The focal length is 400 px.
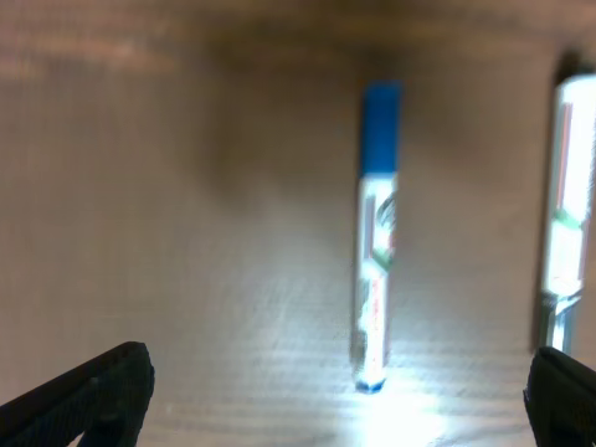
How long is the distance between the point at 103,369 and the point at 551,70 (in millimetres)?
202

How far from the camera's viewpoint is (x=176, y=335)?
0.673ft

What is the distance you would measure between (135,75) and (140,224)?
2.68 inches

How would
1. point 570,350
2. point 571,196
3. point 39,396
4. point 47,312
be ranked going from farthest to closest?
point 47,312 > point 570,350 > point 571,196 > point 39,396

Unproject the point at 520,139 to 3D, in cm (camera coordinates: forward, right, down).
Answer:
(17.6, 10.3, -3.9)

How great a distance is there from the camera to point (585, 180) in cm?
16.3

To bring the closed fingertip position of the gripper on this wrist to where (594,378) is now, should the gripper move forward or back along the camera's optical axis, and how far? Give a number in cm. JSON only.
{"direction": "back", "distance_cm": 2.4}

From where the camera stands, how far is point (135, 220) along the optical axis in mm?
199

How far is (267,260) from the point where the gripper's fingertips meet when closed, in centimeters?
10.4

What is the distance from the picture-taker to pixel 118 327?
0.681ft

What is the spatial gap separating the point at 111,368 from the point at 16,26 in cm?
18.1

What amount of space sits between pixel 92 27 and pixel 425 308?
7.90 inches

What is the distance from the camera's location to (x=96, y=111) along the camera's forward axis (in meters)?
0.19

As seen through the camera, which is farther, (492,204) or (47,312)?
(47,312)

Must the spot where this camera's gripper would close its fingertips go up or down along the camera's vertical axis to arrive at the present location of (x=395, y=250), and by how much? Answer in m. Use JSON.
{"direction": "up", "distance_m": 0.021}

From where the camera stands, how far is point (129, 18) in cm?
18.6

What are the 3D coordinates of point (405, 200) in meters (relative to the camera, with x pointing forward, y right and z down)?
(0.186, 0.051, -0.011)

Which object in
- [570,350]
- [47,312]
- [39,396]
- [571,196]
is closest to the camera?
[39,396]

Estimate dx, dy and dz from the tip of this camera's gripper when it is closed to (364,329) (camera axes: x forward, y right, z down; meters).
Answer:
(0.088, 0.023, 0.015)

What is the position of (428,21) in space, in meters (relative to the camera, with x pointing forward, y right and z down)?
(0.174, 0.058, -0.090)

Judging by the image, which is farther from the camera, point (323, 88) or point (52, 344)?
point (52, 344)

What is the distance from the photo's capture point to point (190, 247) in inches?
7.79

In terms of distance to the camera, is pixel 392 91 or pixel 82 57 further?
pixel 82 57

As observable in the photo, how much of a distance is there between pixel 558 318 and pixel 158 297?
0.19 metres

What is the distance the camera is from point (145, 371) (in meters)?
0.10

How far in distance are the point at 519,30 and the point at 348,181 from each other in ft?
0.34

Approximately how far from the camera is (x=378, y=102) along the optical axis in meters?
0.17
